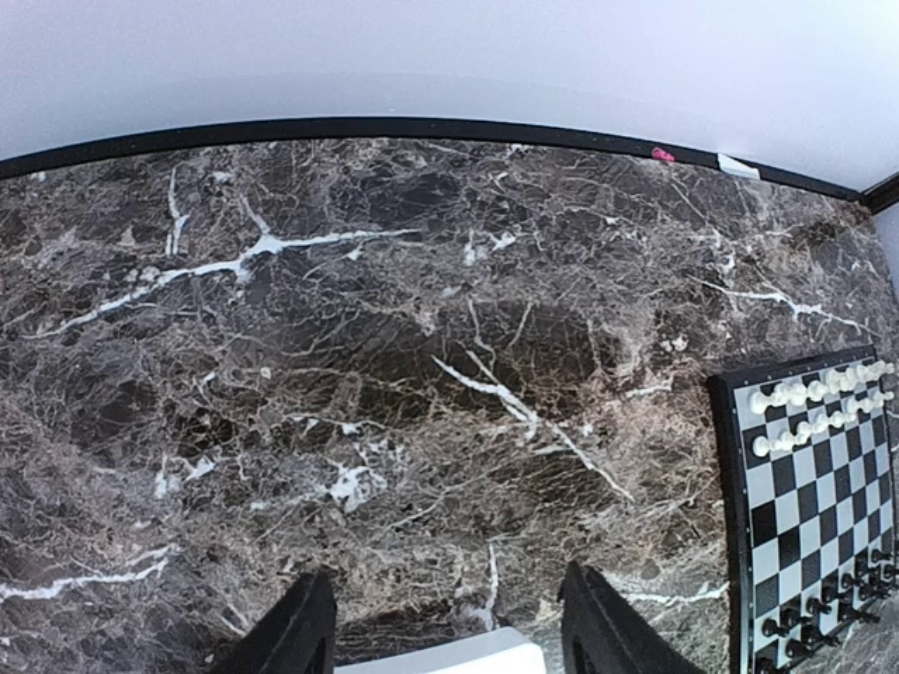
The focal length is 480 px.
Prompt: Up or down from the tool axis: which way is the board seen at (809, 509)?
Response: down

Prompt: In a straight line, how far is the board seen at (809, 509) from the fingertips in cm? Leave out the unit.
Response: 40.2

